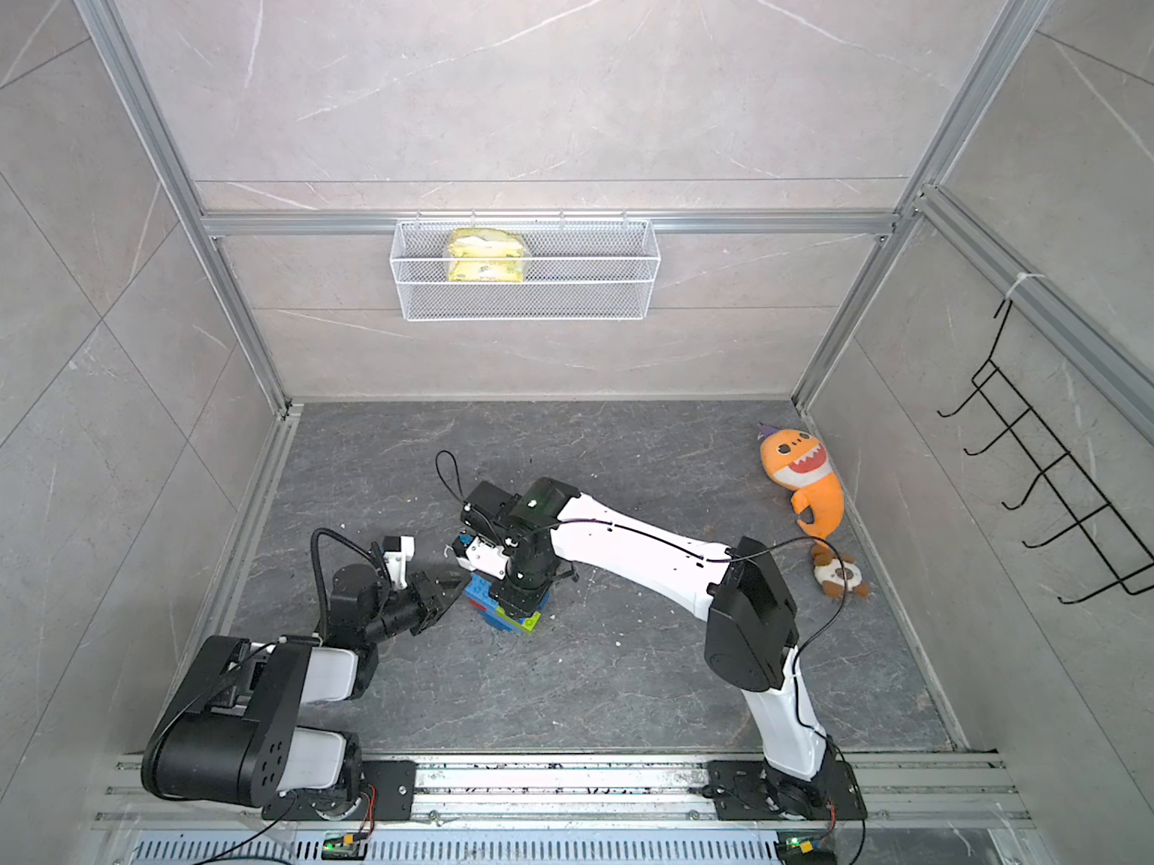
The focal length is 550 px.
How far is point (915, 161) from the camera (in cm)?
87.2
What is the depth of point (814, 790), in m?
0.62
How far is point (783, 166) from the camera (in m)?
0.88
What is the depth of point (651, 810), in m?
0.74
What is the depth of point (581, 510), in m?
0.60
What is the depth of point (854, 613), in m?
0.92
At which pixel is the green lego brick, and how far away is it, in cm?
(528, 624), 83.3 cm
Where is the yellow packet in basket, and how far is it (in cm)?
(464, 242), 88.2 cm
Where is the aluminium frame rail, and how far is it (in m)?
(207, 216), 0.930 m
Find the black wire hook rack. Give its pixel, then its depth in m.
(990, 381), 0.773 m
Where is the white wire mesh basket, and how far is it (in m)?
(441, 270), 0.907 m
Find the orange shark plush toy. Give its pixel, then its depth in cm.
(798, 460), 101.9 cm
